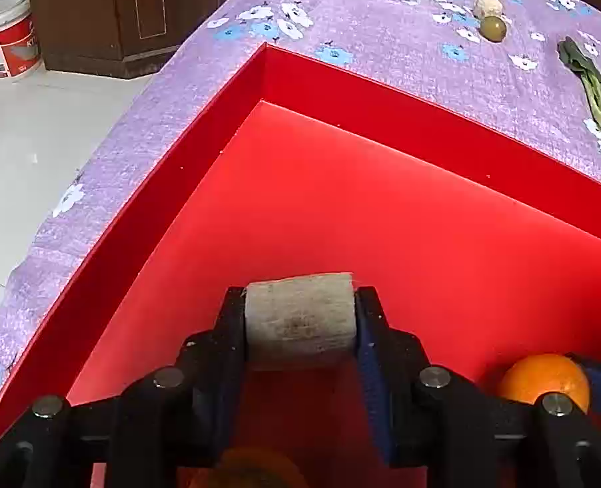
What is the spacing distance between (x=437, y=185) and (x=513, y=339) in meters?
0.083

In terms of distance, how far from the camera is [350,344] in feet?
0.364

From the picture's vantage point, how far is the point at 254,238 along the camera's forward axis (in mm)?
159

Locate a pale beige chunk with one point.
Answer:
[301,327]

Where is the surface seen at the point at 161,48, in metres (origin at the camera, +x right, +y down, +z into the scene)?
(-0.526, -0.719, 1.342)

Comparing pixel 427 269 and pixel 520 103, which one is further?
pixel 520 103

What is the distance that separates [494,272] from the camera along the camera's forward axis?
6.64 inches

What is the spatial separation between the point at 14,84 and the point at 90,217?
168.5 centimetres

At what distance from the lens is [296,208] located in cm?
17.0

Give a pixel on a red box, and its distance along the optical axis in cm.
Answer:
(438, 144), 18.7 cm

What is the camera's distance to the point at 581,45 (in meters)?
0.355

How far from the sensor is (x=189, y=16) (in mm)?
1265

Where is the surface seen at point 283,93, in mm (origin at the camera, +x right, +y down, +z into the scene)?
(-9, -75, 195)

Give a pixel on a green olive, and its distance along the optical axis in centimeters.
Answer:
[492,28], 29.9 centimeters

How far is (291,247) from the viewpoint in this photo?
0.522 feet

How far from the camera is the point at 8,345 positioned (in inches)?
5.01

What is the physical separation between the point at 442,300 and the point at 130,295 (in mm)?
119

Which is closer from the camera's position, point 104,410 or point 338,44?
point 104,410

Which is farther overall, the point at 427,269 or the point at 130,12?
the point at 130,12

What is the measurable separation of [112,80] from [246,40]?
1.382m
